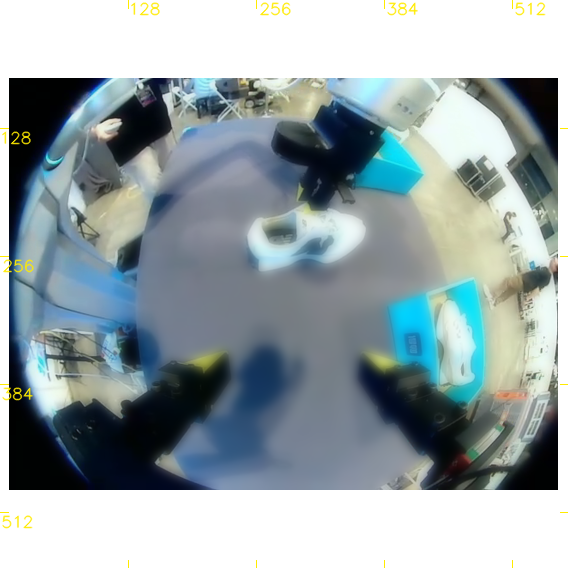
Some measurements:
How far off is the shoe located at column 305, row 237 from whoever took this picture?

33.0 centimetres

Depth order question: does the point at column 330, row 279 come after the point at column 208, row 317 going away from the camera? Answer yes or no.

yes

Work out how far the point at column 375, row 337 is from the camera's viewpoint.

40.3 centimetres

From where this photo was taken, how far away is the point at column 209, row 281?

37.5 centimetres

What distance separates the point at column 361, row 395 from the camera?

36.1 centimetres

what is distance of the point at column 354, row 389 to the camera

36.4 centimetres

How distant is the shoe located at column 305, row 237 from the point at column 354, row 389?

36.0 centimetres

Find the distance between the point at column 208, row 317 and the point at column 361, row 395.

39.7 centimetres

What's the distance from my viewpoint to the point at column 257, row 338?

36.3 centimetres

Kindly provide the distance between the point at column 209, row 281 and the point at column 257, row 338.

16.5 centimetres

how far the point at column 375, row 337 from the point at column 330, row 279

18.3 centimetres

